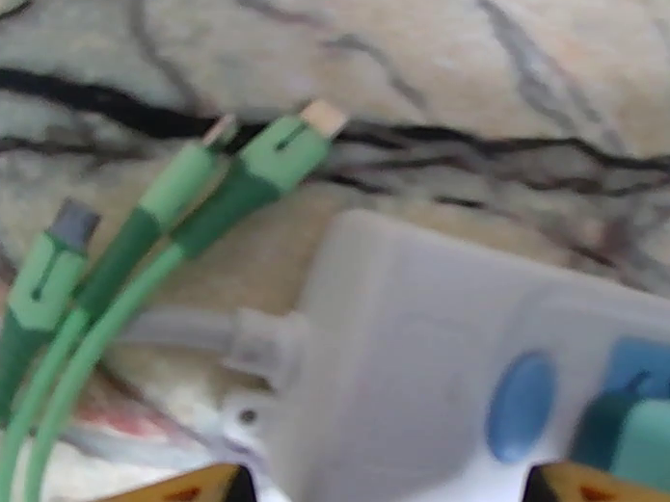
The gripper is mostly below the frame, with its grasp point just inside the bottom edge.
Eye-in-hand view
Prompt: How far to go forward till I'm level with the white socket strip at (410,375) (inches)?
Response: About 0.4 inches.

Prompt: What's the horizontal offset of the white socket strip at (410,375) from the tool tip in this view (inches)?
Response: That's 0.3 inches to the right.

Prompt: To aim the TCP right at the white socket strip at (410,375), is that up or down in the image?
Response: Shift up, then it points at the white socket strip at (410,375).

